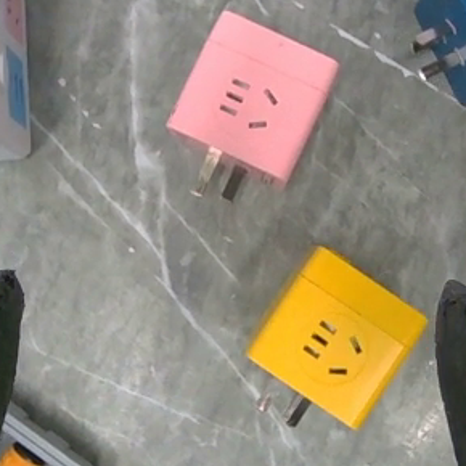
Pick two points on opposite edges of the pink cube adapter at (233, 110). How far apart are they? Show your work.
Real size ≈ 5.9 cm
Edges: (184, 87), (306, 145)
Size in pixels = sqrt((306 - 184)^2 + (145 - 87)^2) = 135 px
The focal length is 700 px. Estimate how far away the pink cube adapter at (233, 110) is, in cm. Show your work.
Depth = focal length * real size / size in pixels = 700 * 5.9 / 135 = 30.6 cm
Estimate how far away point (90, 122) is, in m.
0.364
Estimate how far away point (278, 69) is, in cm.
30.6
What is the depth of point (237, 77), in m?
0.306
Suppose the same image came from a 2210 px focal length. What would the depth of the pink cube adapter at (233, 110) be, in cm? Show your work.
Depth = focal length * real size / size in pixels = 2210 * 5.9 / 135 = 96.6 cm
